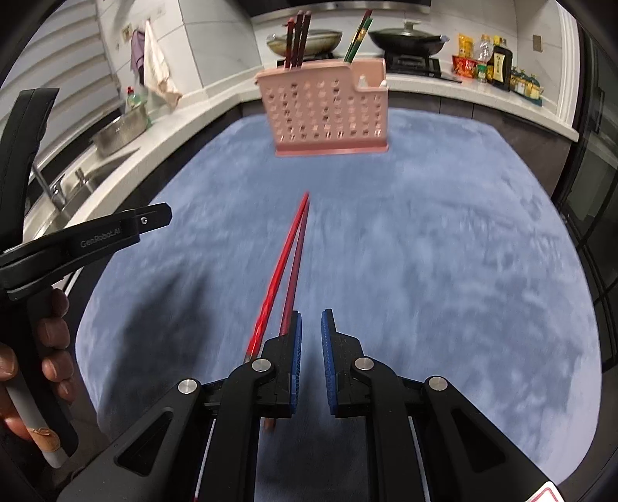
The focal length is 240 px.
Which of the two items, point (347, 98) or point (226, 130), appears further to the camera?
point (226, 130)

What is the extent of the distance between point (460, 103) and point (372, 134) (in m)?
0.536

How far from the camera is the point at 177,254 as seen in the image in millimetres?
267

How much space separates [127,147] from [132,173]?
35.7cm

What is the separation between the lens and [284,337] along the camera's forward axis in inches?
3.89

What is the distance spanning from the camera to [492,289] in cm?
17.4

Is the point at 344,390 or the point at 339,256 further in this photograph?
the point at 339,256

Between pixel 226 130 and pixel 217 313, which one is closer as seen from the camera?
pixel 217 313

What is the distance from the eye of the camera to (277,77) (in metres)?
0.259

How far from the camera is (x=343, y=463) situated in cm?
11.7

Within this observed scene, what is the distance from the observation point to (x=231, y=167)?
378 mm

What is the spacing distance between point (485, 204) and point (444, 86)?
556 millimetres

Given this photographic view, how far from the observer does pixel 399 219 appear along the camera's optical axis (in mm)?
244

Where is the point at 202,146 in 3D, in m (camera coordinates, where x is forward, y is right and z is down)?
(0.577, -0.307, -0.323)

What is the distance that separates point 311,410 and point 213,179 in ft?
1.204

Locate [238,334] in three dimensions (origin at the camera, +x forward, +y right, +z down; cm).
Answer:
(19.3, -6.3, 6.4)

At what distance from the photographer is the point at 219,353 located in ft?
0.604

